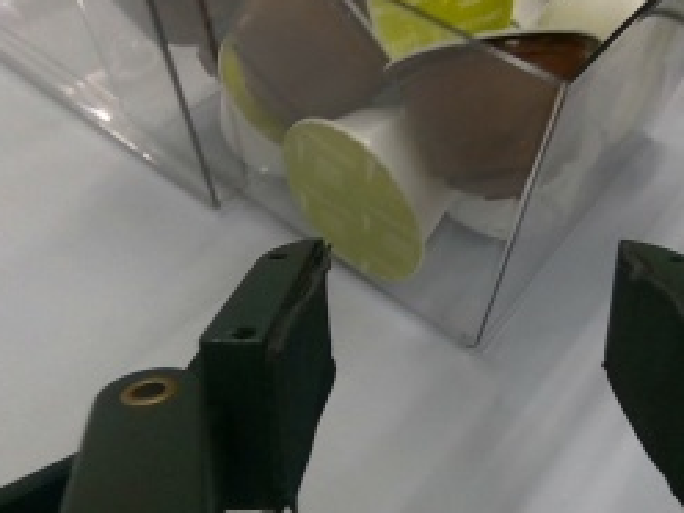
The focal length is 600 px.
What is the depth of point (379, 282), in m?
0.192
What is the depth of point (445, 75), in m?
0.125
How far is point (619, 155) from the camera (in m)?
0.212
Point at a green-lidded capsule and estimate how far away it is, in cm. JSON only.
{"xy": [357, 197], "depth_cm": 16.8}
